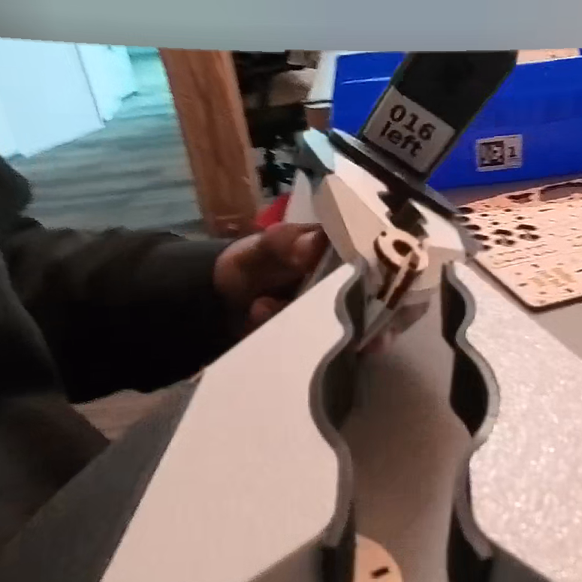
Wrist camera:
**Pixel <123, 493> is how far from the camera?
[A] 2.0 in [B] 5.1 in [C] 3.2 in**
C

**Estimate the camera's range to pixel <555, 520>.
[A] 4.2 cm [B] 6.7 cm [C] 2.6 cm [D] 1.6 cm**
B

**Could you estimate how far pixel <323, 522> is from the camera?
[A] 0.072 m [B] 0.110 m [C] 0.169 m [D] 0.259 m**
A

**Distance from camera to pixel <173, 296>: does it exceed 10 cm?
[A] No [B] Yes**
B

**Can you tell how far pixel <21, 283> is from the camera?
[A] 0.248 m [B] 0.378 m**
B

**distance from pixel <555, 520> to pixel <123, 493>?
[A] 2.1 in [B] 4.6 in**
A

